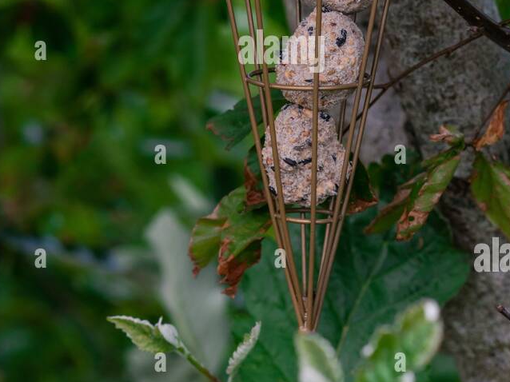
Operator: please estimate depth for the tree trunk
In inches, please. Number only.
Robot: 44.2
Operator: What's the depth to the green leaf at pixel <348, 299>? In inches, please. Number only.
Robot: 46.0
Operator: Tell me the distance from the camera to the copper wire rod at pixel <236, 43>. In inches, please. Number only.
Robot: 40.4
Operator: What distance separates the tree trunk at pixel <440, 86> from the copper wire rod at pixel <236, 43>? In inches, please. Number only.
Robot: 6.8
